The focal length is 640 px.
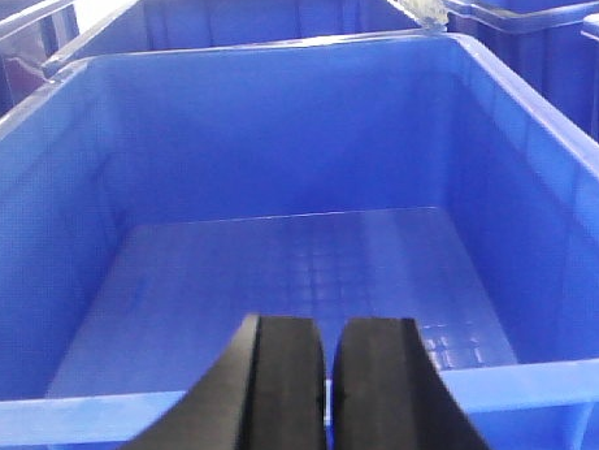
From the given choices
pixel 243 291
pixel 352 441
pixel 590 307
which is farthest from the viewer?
pixel 243 291

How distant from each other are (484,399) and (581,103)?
1.675ft

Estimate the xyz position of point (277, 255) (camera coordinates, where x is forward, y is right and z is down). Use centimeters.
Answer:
(53.7, -1.8, 2.5)

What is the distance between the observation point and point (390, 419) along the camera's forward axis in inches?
3.56

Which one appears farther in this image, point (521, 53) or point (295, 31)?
point (295, 31)

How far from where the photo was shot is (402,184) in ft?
1.906

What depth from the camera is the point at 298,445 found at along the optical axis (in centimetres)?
8.6

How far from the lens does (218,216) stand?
59.6 cm

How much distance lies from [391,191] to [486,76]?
0.556 ft

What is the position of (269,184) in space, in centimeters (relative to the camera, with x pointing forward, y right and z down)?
(58.1, -2.7, -3.7)

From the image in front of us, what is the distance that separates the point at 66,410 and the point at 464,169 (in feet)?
1.305

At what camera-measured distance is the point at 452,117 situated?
533 millimetres

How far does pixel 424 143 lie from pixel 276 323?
47.2 centimetres

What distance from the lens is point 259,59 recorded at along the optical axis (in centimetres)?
53.5

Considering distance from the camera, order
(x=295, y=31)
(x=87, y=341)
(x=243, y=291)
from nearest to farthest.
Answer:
(x=87, y=341) → (x=243, y=291) → (x=295, y=31)

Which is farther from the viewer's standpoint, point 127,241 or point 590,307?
point 127,241

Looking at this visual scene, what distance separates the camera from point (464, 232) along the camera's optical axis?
20.44 inches

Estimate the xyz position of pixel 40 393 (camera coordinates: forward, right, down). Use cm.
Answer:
(40.0, -15.8, 10.3)

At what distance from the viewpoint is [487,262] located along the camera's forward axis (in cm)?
45.8

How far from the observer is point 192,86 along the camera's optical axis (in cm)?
54.2

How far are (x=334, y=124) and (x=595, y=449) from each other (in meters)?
0.408

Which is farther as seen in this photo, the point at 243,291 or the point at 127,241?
the point at 127,241

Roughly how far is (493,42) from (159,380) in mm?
451
